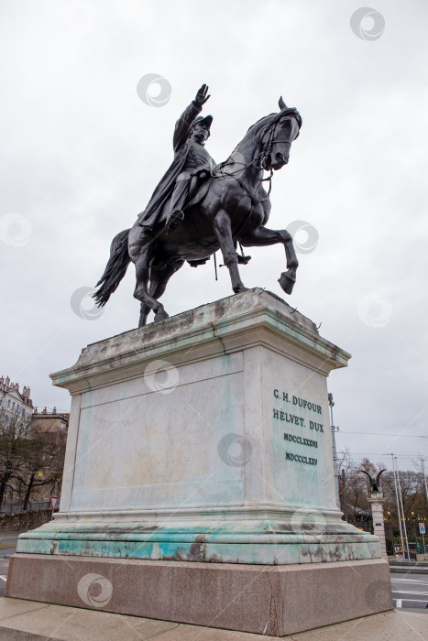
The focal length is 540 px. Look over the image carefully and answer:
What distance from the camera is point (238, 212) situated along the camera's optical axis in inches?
266

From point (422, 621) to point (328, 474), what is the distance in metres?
1.61

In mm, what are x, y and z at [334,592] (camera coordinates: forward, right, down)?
(4574, 1014, 2302)

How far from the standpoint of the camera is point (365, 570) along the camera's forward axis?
16.8 feet

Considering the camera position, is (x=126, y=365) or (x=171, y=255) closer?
(x=126, y=365)

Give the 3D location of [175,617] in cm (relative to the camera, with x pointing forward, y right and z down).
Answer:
(456, -32, 250)

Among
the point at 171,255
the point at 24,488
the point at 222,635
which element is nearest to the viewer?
the point at 222,635

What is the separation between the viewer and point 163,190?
7633 millimetres

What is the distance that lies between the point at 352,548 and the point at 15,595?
3.92 metres

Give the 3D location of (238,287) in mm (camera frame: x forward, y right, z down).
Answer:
(6262, 286, -376)

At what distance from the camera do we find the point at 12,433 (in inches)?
2222

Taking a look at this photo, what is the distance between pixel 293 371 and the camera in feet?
18.8

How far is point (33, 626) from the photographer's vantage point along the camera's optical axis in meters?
4.75

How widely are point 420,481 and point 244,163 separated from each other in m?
80.5

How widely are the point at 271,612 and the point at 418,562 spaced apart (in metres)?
41.5

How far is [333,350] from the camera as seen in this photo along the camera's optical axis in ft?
20.9

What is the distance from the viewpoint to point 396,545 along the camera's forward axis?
6384cm

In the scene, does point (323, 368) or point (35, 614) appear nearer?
point (35, 614)

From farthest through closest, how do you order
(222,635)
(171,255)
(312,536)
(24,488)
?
(24,488)
(171,255)
(312,536)
(222,635)

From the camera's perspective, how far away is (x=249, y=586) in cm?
417

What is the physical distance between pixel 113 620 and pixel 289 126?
564cm

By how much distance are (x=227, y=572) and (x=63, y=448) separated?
62935 mm
